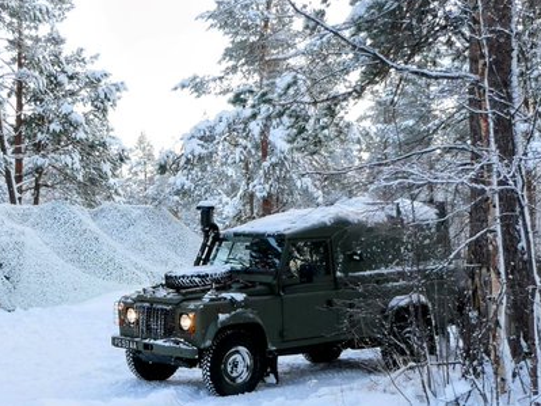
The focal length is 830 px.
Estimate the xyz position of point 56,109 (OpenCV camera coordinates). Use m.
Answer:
(-7.33, -3.19, 27.92)

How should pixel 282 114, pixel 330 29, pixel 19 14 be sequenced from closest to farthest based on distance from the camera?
pixel 330 29 < pixel 282 114 < pixel 19 14

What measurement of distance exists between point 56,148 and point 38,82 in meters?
2.68

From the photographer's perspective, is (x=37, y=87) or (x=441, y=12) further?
(x=37, y=87)

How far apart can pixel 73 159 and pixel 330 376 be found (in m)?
19.9

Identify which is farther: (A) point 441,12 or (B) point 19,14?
(B) point 19,14

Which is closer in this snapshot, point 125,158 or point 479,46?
point 479,46

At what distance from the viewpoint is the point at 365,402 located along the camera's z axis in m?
7.41

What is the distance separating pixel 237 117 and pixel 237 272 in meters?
2.77

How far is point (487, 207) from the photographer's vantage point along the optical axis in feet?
23.4

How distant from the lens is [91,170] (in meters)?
29.4

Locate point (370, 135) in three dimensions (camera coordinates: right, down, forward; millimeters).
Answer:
(4287, -2955, 37561)

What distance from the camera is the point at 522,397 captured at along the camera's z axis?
665 centimetres

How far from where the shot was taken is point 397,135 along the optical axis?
6.97 meters

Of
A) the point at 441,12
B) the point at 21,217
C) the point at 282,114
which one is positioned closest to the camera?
the point at 441,12

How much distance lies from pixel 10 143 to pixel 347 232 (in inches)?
791

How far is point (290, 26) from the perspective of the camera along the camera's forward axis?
26.9 metres

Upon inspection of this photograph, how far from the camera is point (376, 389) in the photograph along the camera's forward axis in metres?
8.02

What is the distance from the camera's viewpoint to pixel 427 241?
8.60 m

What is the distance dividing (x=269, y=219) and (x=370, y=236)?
1334mm

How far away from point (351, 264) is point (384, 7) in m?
3.38

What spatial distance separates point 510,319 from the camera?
7238 millimetres

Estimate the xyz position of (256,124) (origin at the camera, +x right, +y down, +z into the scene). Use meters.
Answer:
(-0.21, -1.04, 11.18)
